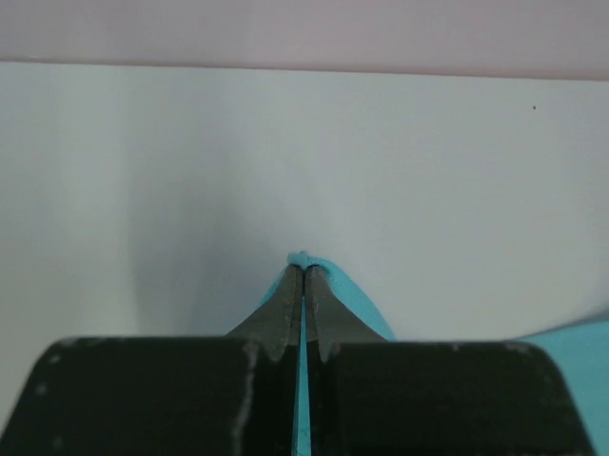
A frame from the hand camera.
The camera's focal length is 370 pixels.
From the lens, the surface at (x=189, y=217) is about 10in away.
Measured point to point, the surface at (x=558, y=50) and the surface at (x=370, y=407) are 17in apart.
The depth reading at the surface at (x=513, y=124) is 14in.
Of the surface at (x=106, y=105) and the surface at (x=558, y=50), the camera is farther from the surface at (x=558, y=50).
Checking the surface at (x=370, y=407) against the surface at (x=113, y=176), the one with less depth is the surface at (x=370, y=407).
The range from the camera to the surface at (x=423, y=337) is 11in.
